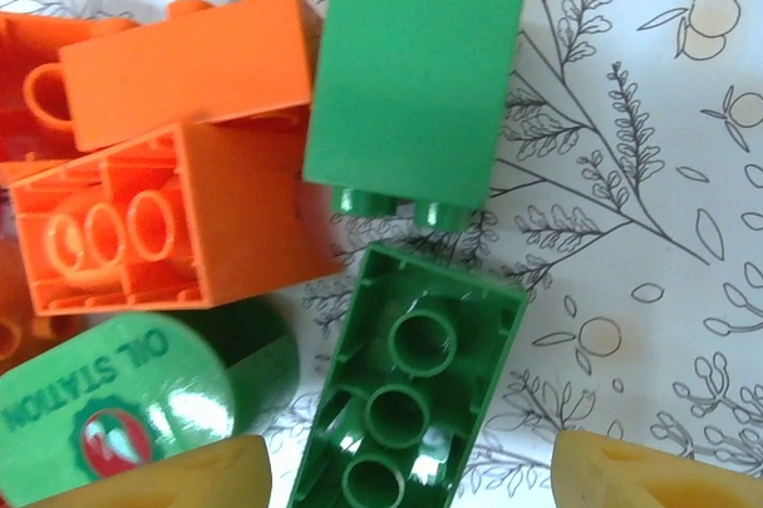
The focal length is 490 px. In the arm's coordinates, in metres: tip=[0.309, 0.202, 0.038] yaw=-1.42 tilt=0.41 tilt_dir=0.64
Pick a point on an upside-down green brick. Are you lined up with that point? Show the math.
Upside-down green brick: at (402, 420)
Where the gripper would land: (415, 446)
Error right in the picture ≈ -0.004 m
Error up in the picture ≈ 0.004 m
Picture right, in the arm's axes = (cos(yaw), sin(yaw)) = (cos(-1.42), sin(-1.42)) = (0.150, -0.989)
Picture up, in the arm's axes = (-sin(yaw), cos(yaw)) = (0.989, 0.150)
Move = error right × picture right + error up × picture up = -0.004 × (0.150, -0.989) + 0.004 × (0.989, 0.150) = (0.003, 0.005) m
Target = tip + move = (0.309, 0.202) + (0.003, 0.005) = (0.312, 0.207) m
Distance to move = √(0.003² + 0.005²) = 0.006 m
Lined up (within 0.02 m)? 0.006 < 0.02, so yes
